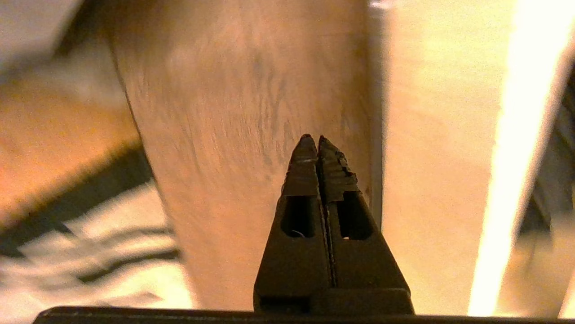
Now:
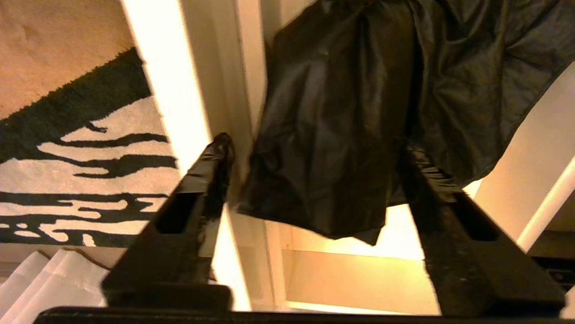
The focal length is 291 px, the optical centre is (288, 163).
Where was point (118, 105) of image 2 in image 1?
[101, 201]
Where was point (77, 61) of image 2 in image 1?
[58, 163]
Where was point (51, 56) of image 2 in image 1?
[27, 163]
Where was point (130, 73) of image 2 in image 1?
[117, 166]
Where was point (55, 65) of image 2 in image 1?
[30, 171]
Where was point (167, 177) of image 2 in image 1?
[153, 269]
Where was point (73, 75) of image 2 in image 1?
[51, 178]
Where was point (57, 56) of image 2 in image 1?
[34, 162]
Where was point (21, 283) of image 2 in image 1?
out of view
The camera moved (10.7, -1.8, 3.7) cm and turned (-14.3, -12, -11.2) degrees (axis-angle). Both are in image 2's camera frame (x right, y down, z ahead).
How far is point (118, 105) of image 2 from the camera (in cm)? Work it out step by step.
Match in image 1: (101, 201)
Lens distortion: small
With the camera's turn undone = (101, 201) rotated by (14.3, 12, 11.2) degrees = (179, 100)
Shift in x = 179 - 118 = 61 px
Pixels from centre = 179 - 288 = -109 px
Depth = (focal length × move right - pixels from centre × move ahead) / shift = (291 × 10.7 - (-109) × 3.7) / 61 = (3113.7 - (-403.3)) / 61 = 3517 / 61 = 57.7 cm
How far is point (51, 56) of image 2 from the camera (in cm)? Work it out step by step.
Match in image 1: (27, 163)
Lens distortion: small
With the camera's turn undone = (27, 163) rotated by (14.3, 12, 11.2) degrees = (122, 53)
Shift in x = 122 - 51 = 71 px
Pixels from centre = 122 - 288 = -166 px
Depth = (focal length × move right - pixels from centre × move ahead) / shift = (291 × 10.7 - (-166) × 3.7) / 71 = (3113.7 - (-614.2)) / 71 = 3727.9 / 71 = 52.5 cm
